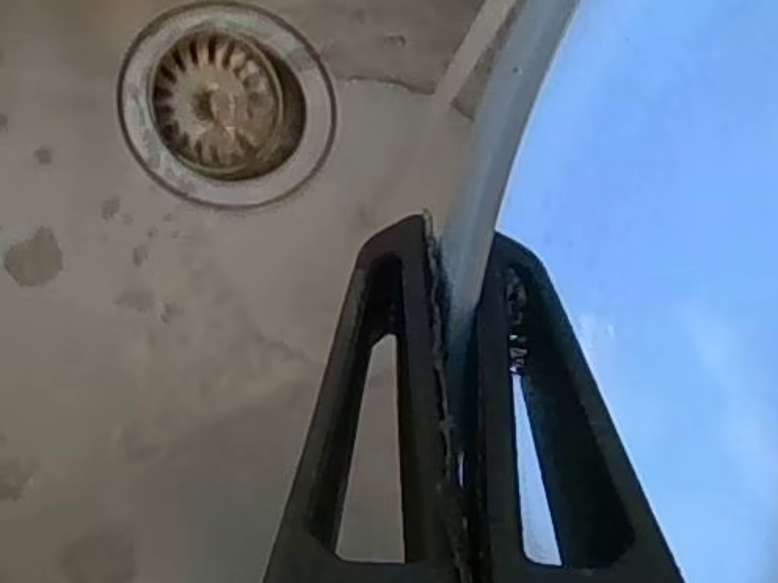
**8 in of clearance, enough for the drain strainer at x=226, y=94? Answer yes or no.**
yes

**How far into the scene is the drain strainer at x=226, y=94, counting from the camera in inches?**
about 22.5 in

